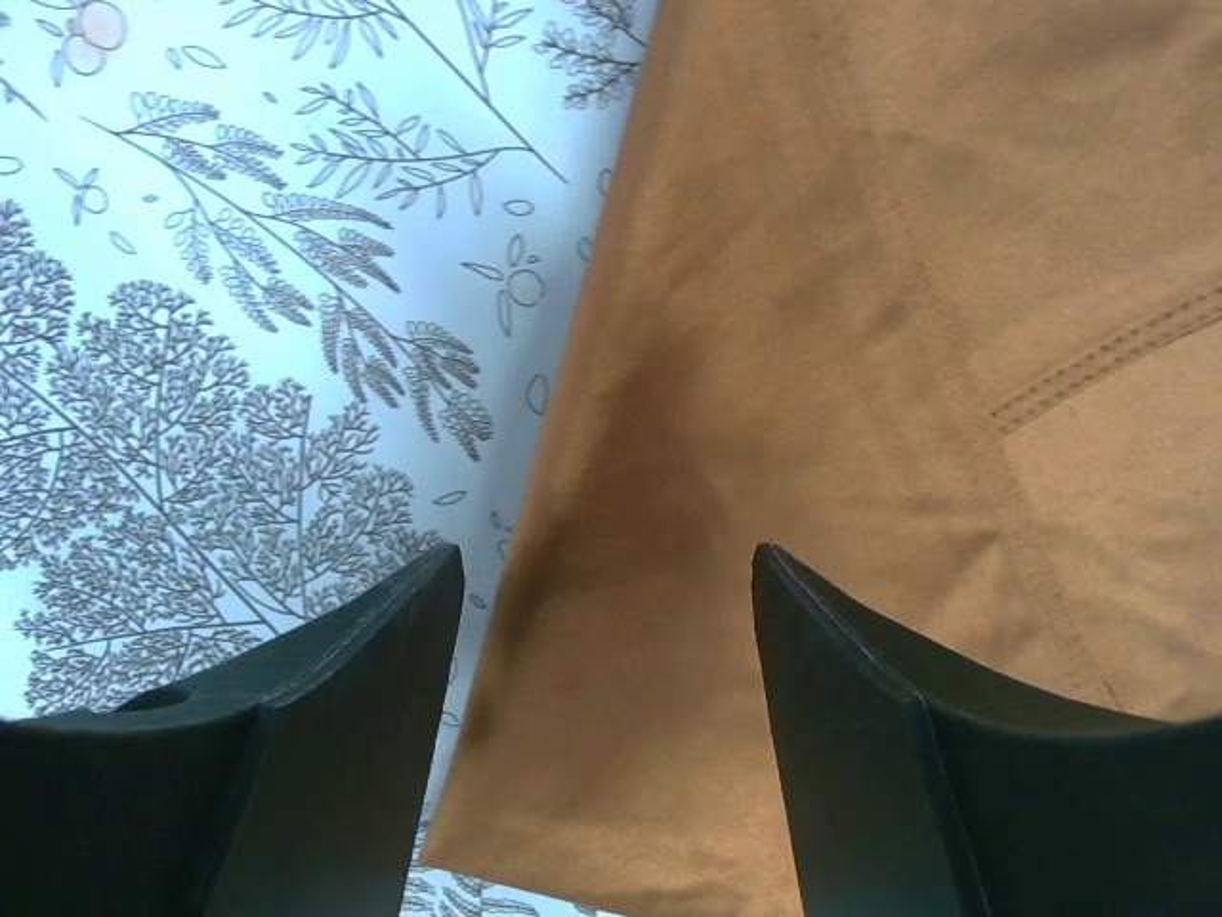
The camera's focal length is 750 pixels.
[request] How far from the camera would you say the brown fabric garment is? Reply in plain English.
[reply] Estimated at 166 mm.
